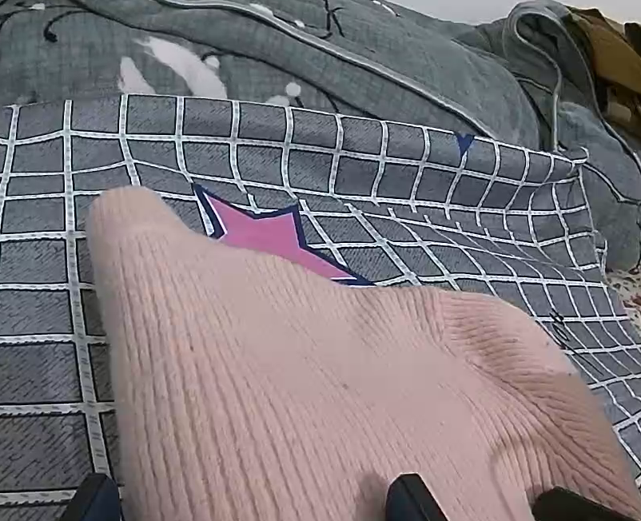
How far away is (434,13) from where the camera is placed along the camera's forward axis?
2.585 ft

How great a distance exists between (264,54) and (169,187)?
0.165 meters

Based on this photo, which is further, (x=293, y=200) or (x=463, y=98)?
(x=463, y=98)

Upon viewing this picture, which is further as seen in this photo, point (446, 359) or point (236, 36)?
point (236, 36)

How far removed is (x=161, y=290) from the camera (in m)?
0.163

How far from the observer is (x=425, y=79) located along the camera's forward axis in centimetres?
47.3

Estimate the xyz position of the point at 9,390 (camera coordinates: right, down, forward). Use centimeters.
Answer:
(-11.6, 4.5, 15.3)

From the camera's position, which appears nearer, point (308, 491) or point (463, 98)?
point (308, 491)

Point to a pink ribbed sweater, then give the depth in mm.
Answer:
(300, 409), 131 mm

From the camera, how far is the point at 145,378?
12.9cm

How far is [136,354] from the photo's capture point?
13.8 centimetres

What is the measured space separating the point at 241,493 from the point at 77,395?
0.100 metres

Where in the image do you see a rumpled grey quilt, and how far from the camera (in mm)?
(100, 17), 336 mm

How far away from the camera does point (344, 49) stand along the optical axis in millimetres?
435

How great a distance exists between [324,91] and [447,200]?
0.155 metres

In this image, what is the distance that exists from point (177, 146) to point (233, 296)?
0.708ft

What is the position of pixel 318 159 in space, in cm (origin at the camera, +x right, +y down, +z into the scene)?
(0.0, -8.4, 40.2)

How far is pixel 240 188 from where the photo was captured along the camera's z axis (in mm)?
356

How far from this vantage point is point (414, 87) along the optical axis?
458mm
